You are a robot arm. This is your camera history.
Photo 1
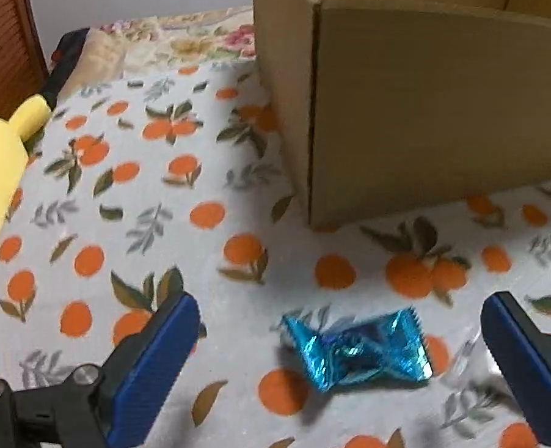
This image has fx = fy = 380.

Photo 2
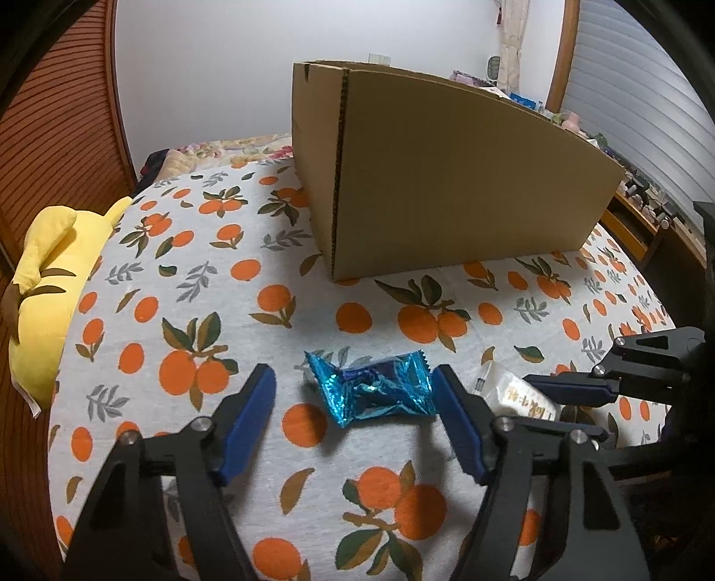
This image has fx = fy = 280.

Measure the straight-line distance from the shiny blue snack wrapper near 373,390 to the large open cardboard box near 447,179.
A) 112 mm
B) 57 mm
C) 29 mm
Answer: A
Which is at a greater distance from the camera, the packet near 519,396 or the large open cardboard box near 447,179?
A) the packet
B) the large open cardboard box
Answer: B
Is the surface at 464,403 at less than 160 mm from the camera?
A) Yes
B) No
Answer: A
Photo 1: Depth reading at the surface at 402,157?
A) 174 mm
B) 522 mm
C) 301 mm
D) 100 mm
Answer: A
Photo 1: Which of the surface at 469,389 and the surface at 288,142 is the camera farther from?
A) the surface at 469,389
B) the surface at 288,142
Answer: B
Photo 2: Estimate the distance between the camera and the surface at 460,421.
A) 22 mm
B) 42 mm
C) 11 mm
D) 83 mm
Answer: D
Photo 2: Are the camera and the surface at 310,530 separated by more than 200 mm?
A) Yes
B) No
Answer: B
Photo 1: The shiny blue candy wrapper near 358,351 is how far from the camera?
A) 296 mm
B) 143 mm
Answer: B
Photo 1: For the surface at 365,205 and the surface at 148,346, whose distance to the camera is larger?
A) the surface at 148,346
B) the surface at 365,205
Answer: B
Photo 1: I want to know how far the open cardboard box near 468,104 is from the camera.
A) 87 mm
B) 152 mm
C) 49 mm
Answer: B
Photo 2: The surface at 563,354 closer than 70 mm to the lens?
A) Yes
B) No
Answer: B
